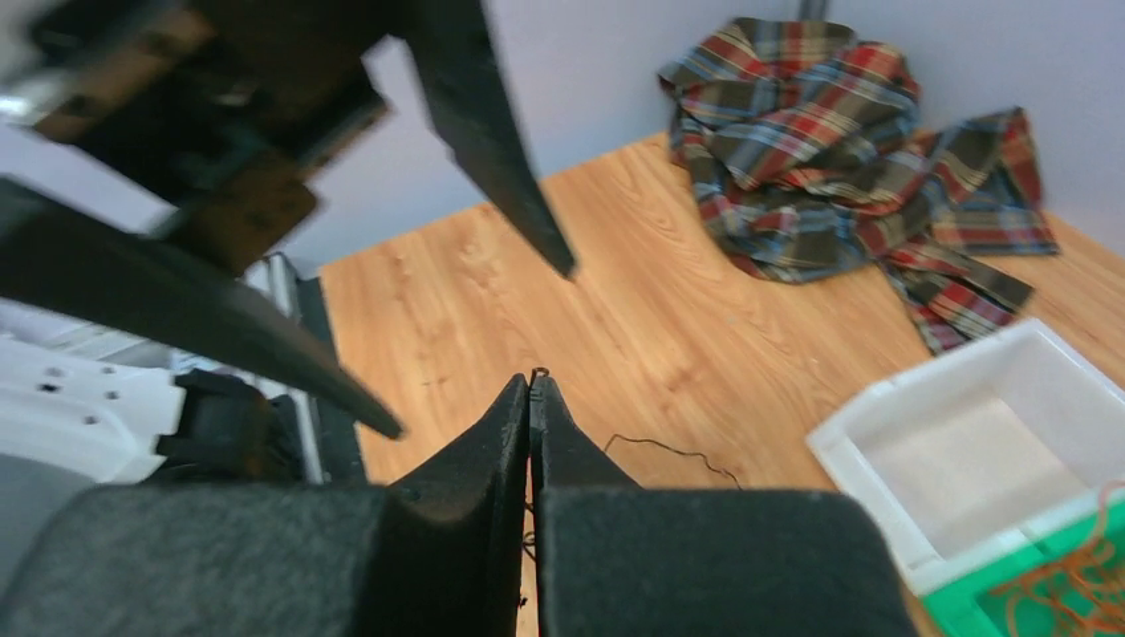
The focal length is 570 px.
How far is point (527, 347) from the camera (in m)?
0.551
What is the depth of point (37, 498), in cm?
50.5
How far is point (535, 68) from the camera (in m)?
0.640
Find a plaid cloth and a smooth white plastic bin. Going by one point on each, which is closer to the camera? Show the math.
Plaid cloth: pixel (833, 191), depth ≈ 56.7 cm
Smooth white plastic bin: pixel (974, 447), depth ≈ 43.7 cm
Compare the depths: 43.7 < 56.7
Answer: smooth white plastic bin
